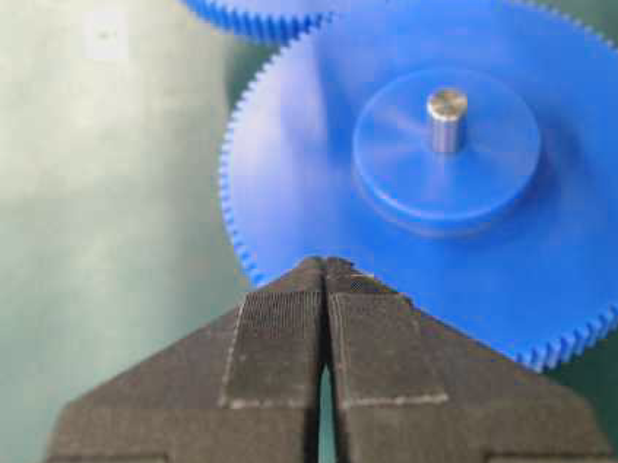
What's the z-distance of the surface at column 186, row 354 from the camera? 10.8 cm
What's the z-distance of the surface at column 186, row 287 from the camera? 32.2 cm
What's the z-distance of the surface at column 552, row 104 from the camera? 30.6 cm
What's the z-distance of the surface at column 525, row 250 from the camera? 28.1 cm
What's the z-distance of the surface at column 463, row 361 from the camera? 10.5 cm
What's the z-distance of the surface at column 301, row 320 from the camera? 12.2 cm
